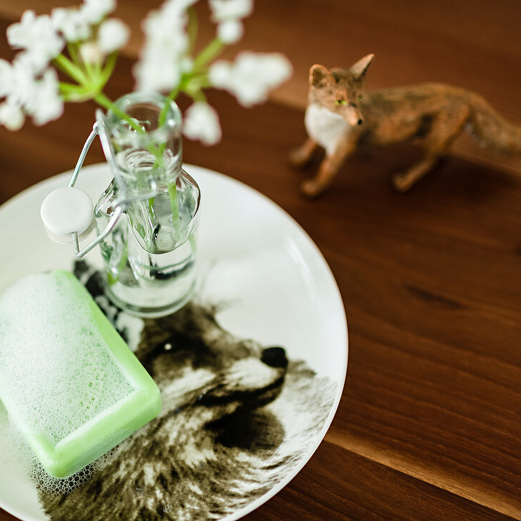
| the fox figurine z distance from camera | 355mm |
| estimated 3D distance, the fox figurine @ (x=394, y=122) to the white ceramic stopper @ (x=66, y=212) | 177mm |
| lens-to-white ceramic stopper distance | 286mm |
